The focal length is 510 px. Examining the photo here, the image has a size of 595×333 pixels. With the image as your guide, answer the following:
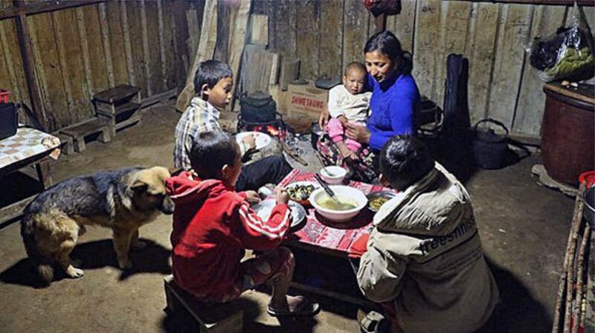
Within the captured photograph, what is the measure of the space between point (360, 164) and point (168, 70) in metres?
4.49

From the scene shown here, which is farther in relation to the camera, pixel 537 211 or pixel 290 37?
pixel 290 37

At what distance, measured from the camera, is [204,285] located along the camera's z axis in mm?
3109

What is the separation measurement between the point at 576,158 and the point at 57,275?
16.3 ft

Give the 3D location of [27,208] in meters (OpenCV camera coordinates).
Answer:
(-2.08, 0.32, 3.96)

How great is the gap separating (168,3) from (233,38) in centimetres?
127

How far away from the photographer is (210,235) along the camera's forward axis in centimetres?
292

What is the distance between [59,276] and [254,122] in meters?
2.86

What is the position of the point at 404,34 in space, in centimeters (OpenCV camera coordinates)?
(134, -165, 639)

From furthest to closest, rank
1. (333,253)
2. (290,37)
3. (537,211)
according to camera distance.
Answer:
(290,37) → (537,211) → (333,253)

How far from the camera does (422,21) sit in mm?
6273

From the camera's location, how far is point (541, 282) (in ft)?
13.4

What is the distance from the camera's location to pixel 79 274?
419 centimetres

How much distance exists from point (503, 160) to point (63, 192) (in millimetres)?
4662

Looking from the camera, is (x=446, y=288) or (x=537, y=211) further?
(x=537, y=211)

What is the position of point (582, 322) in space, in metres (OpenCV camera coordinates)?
(1.53, 0.84, 2.75)

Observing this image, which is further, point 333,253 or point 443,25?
point 443,25

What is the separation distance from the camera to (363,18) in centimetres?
654

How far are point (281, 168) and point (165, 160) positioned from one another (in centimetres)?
216

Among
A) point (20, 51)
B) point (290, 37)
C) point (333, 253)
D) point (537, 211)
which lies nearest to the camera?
point (333, 253)

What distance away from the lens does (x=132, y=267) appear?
431 centimetres

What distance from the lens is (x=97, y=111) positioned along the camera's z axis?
6938 millimetres

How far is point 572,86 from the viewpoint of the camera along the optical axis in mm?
5246
